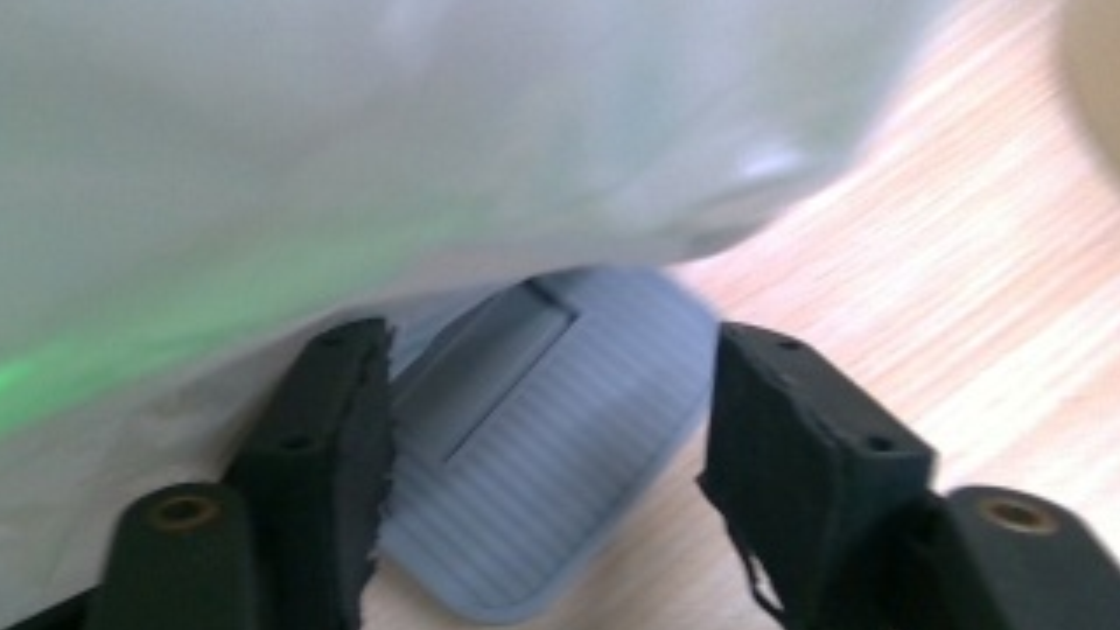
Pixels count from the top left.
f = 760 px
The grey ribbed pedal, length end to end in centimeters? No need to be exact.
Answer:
Around 7 cm.
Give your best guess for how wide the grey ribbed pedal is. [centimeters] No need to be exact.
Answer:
Around 4 cm.
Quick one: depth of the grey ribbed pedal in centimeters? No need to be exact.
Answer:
Around 13 cm.
